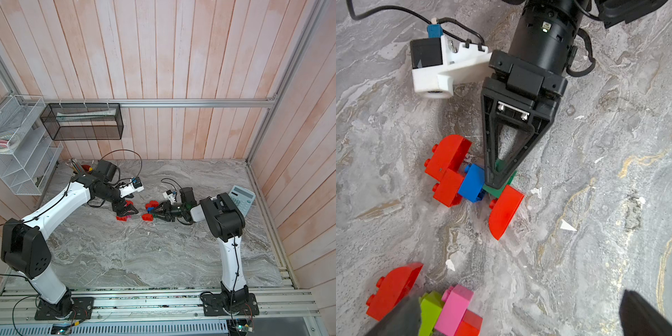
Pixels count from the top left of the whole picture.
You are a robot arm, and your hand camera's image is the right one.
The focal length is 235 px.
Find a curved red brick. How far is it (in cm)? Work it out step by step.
Location: (505, 210)
Opposite edges: (490, 231), (514, 188)
Size in pixels = sqrt((514 - 490)^2 + (231 - 188)^2) = 49 px
Physical size ≈ 4.6 cm
Distance = focal length * physical size / size in pixels = 235 * 4.6 / 49 = 22.1 cm
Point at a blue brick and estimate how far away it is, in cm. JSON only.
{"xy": [473, 182], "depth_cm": 22.9}
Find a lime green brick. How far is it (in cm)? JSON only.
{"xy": [429, 312], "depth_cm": 21.0}
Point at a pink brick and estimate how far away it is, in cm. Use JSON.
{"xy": [454, 305], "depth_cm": 21.2}
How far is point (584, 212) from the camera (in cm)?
26.7
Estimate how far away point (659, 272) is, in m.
0.258
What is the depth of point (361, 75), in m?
0.287
